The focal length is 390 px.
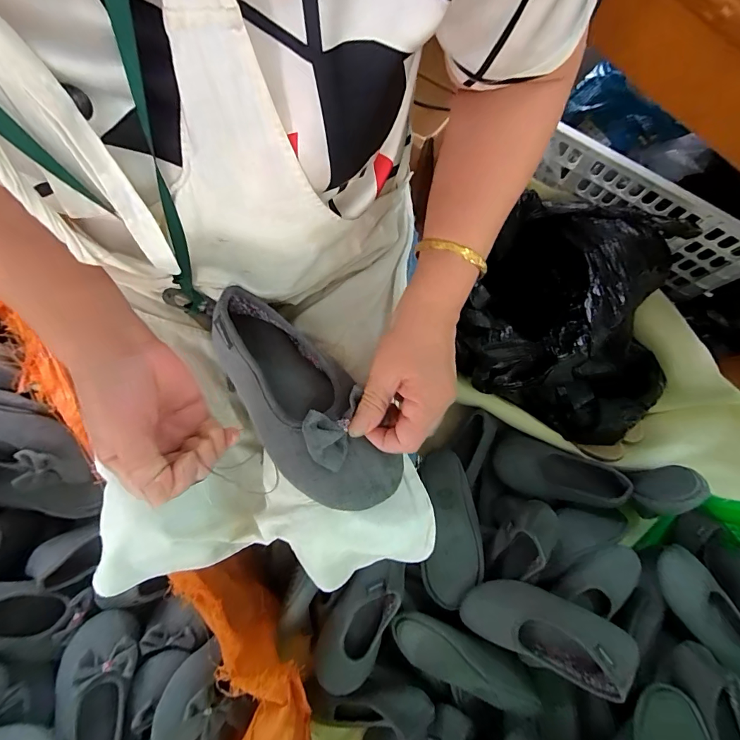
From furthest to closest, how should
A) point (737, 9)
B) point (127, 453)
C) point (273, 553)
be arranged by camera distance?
point (273, 553), point (737, 9), point (127, 453)

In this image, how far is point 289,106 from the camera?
19.1 centimetres

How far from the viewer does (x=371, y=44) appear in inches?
6.94

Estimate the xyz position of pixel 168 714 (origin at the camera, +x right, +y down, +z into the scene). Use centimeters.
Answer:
(-26.6, 45.6, 52.1)

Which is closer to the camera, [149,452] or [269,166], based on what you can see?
[269,166]

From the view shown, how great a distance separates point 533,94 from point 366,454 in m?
0.290

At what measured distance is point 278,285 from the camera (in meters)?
0.351

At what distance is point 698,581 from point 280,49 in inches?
34.76

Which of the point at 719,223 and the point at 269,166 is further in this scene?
the point at 719,223

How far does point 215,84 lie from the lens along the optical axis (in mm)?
170

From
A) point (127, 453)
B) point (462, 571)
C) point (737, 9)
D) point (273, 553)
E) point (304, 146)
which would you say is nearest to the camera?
point (304, 146)

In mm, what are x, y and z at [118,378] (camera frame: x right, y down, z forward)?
(-162, 6, 253)

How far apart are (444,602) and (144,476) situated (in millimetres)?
547

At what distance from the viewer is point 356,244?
37.4 cm

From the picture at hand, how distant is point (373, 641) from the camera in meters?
0.614

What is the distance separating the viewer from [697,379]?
0.649 meters

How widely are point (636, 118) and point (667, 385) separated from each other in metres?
0.460

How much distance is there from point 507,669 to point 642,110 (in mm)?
924

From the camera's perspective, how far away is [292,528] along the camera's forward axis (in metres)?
0.359

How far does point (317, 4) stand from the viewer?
0.509 ft

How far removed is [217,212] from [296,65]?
0.107m

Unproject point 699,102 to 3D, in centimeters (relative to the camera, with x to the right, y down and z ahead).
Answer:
(33.5, -27.2, 40.1)

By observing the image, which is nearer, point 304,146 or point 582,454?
point 304,146
